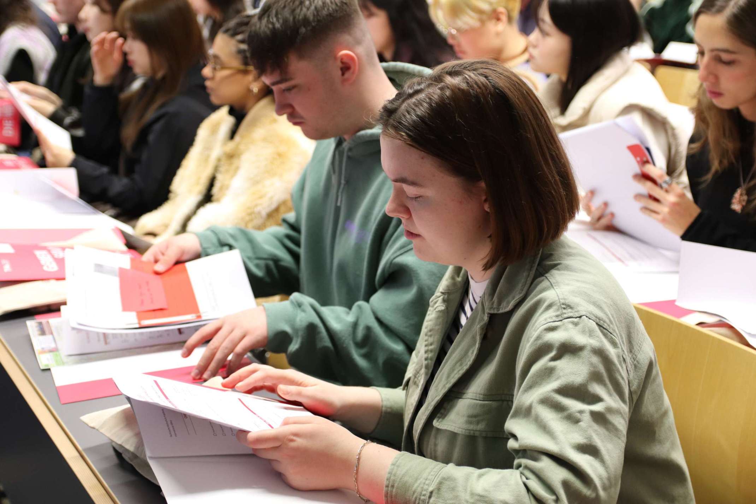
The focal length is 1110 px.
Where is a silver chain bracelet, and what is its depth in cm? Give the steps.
Pixel: (355, 470)
Endpoints: (362, 501), (363, 443)
Size in pixels = sqrt((363 - 362)^2 + (501 - 443)^2) = 58 px
Actual size: about 6.0 cm
Distance = focal length * actual size / size in pixels = 1110 * 6.0 / 58 = 114.8 cm
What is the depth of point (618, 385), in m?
1.070
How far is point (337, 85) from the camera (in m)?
1.600
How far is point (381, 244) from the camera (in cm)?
158.6
